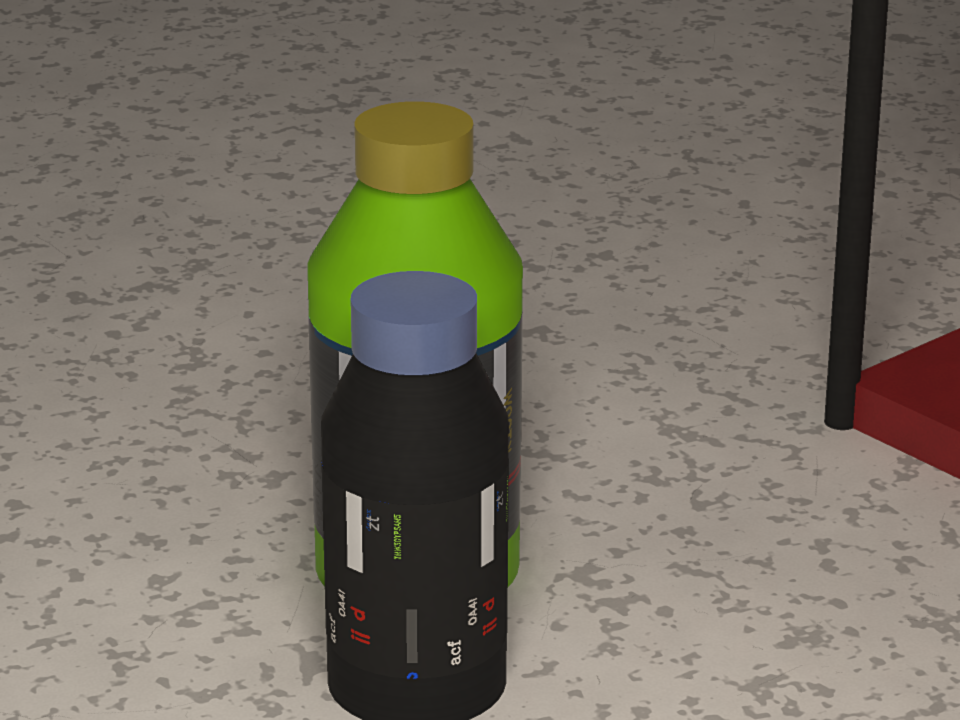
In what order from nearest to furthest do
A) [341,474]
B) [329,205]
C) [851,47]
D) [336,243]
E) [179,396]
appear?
[341,474] → [336,243] → [851,47] → [179,396] → [329,205]

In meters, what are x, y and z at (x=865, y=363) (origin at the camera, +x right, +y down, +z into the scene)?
(0.121, 0.001, 0.856)

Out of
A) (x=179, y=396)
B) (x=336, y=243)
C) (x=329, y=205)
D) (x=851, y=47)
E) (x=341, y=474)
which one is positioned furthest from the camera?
(x=329, y=205)

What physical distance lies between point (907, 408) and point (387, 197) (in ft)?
0.635

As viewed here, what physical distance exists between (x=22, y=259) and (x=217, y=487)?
17.6cm

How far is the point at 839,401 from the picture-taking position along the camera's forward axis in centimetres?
81.2

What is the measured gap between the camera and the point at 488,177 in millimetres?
989

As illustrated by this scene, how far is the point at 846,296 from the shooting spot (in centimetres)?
79.6

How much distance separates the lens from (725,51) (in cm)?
110.7

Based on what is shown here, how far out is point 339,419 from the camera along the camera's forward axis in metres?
0.650

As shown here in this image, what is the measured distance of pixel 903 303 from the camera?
0.895 meters

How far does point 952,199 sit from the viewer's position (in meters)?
0.972

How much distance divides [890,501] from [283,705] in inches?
7.71

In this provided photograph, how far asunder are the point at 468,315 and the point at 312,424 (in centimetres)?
9.4

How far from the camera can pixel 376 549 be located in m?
0.653

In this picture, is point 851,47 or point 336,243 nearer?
point 336,243

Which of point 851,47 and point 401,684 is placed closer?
point 401,684

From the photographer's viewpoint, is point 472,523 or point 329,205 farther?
point 329,205

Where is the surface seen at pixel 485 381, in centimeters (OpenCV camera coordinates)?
(0.1, 0.5, 65.4)

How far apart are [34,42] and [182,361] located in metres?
0.303

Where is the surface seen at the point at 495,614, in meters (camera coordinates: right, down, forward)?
(0.004, 0.063, 0.673)

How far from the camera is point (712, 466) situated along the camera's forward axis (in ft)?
2.610

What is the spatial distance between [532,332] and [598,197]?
113 mm
